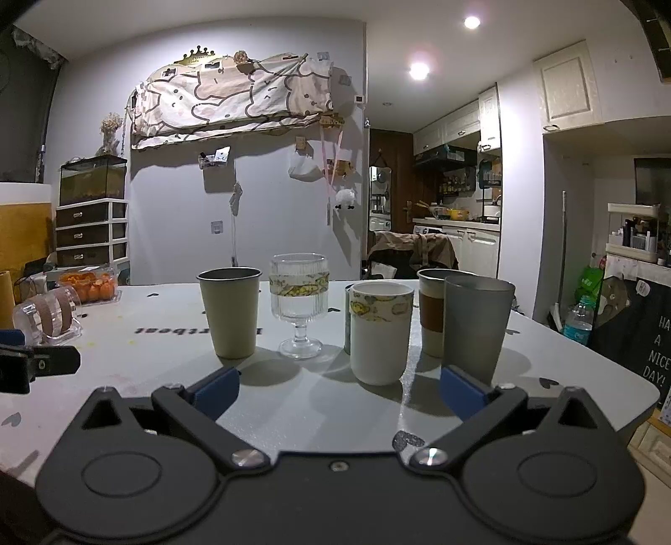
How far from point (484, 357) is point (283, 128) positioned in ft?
4.291

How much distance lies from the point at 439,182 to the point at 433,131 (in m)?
0.796

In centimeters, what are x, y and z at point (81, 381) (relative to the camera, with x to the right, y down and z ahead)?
(-31.7, 10.9, 26.9)

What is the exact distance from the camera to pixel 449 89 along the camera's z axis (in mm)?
2003

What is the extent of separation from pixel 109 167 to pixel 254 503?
1503 millimetres

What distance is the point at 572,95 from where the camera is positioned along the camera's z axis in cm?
105.7

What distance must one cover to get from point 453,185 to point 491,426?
371.0 centimetres

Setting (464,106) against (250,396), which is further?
(464,106)

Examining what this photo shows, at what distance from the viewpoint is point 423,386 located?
0.326m

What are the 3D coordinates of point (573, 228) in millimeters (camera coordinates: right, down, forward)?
(1452, -398, 1549)

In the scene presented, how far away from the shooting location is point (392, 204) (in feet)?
11.719

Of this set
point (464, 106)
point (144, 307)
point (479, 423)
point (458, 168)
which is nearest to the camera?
point (479, 423)

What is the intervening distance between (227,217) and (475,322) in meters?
1.284

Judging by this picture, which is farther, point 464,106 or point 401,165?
point 401,165

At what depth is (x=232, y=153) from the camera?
125.6 centimetres

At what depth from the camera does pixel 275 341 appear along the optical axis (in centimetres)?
44.5

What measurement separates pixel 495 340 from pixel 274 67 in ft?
4.870

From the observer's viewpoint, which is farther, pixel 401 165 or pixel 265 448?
pixel 401 165

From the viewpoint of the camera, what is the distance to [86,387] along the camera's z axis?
0.852 feet

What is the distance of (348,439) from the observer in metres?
0.242

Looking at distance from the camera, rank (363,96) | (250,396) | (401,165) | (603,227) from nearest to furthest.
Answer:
1. (250,396)
2. (363,96)
3. (603,227)
4. (401,165)

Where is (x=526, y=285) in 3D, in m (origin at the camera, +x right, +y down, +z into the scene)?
(1.149, -0.038, 1.710)

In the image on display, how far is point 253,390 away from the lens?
1.021ft
